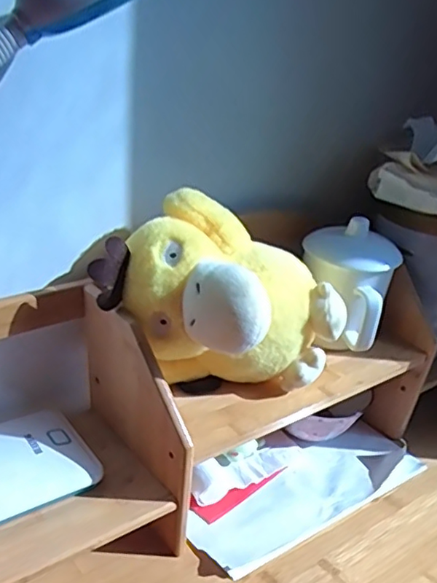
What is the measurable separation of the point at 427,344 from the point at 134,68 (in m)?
0.409

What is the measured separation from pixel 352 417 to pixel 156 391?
0.948ft

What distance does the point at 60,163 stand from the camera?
0.485 m

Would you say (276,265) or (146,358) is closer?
(146,358)

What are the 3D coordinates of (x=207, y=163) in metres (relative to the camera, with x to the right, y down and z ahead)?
(-0.015, -0.124, 0.650)

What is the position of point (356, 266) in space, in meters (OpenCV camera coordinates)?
(0.132, -0.015, 0.587)

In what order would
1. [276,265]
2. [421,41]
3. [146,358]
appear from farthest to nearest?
[421,41]
[276,265]
[146,358]

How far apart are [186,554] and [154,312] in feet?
0.772

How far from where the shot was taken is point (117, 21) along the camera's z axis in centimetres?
46.4

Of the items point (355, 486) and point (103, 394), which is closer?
point (103, 394)

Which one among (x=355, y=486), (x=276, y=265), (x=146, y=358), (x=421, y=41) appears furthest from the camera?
(x=421, y=41)

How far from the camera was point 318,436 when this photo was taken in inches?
25.37

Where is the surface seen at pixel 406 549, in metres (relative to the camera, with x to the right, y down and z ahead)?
(0.192, 0.264, 0.543)

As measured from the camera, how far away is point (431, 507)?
0.602m

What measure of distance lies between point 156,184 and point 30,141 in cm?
14.4

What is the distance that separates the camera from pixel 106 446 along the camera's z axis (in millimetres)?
518

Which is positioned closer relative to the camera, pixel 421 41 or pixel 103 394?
pixel 103 394

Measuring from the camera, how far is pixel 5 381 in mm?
517

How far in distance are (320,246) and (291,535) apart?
0.295 meters

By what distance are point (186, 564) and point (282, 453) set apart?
0.639 ft

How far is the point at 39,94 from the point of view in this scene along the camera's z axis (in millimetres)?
459

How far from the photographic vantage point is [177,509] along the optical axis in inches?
18.26

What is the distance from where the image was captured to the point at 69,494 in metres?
0.443
